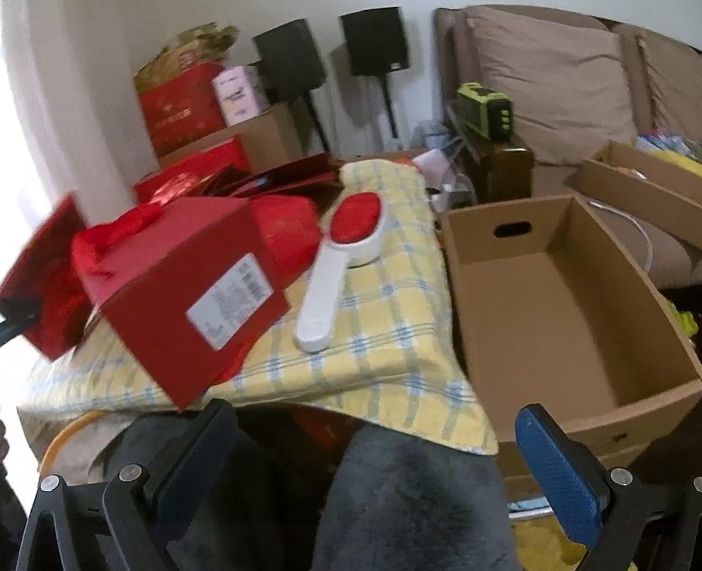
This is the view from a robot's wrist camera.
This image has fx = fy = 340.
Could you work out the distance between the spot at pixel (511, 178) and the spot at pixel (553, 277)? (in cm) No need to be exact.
approx. 18 cm
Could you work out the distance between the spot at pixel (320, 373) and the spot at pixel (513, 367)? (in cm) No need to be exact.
approx. 30 cm
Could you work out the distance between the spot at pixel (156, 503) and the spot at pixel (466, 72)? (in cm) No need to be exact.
approx. 117 cm
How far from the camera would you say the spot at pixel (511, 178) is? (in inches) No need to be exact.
approx. 20 in
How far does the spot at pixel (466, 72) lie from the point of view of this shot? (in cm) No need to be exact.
approx. 87 cm
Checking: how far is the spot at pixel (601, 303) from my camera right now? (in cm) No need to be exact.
approx. 40 cm
